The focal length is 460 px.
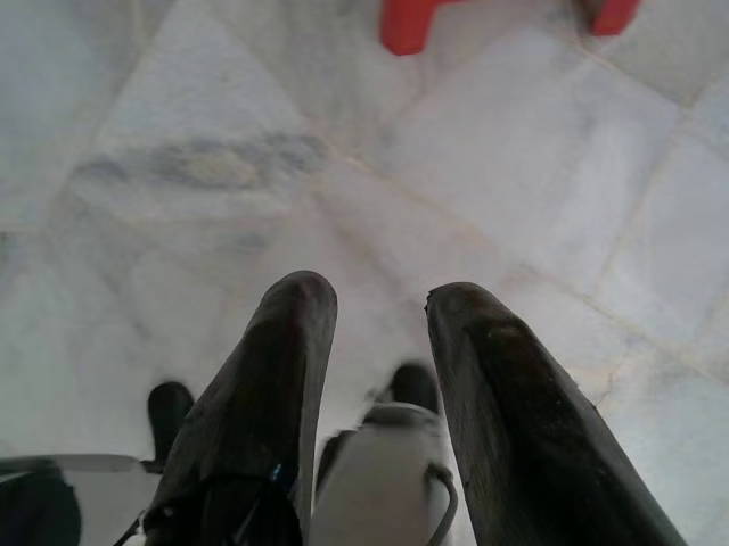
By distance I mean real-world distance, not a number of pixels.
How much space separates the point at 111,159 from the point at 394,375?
531 mm

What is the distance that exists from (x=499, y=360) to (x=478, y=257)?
593 millimetres

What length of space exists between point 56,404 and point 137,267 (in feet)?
0.800

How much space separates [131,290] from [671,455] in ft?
2.622

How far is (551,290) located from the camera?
635 mm

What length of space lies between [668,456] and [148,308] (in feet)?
2.500

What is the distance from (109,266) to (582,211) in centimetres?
68.9

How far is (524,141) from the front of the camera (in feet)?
2.091

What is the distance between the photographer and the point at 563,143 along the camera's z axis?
2.082 feet

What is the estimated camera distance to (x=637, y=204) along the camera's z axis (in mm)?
629

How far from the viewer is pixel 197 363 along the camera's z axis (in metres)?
0.672

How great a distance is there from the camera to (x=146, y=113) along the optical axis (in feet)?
2.245

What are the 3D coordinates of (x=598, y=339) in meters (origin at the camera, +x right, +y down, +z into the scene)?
(0.320, 0.096, 0.631)

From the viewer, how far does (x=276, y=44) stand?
0.666 m

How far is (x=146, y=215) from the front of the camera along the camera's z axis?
68.0 centimetres

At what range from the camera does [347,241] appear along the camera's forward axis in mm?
656

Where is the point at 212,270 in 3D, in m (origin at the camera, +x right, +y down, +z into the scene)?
(-0.224, 0.000, 0.671)

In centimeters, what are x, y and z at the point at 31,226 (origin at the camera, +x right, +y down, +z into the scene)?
(-51.2, -6.6, 69.7)
